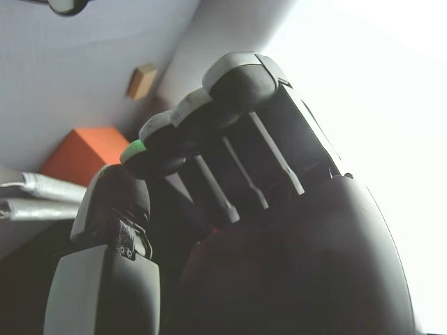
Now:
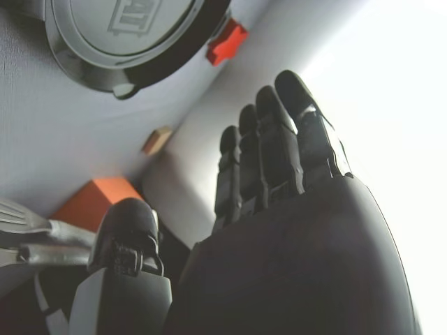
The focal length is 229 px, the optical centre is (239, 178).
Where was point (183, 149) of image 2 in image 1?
[175, 92]
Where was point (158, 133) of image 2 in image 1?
[140, 72]
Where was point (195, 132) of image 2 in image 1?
[187, 71]
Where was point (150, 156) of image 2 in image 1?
[138, 102]
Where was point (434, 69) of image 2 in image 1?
out of view
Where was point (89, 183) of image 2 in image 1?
[72, 134]
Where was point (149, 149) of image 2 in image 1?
[134, 93]
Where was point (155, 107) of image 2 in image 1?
[128, 36]
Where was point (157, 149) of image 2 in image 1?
[144, 92]
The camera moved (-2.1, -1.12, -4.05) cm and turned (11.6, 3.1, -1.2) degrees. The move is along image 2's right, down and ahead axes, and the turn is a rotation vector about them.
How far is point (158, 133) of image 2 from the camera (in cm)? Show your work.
In image 1: (140, 72)
Lens distortion: small
Corrected for the turn = (140, 72) rotated by (-11.6, -3.1, 1.2) degrees = (134, 120)
Parallax in x = 134 - 158 = -24 px
Pixels from centre = 134 - 239 = -105 px
Depth = (focal length · move right - pixels from centre · move ahead) / parallax = (229 · (-2.1) - (-105) · (-4.05)) / (-24) = (-480.9 - 425.25) / (-24) = -906.15 / (-24) = 37.8 cm
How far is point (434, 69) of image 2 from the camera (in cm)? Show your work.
In image 1: out of view, so can't triangulate
Estimated depth ≈ 30.5 cm
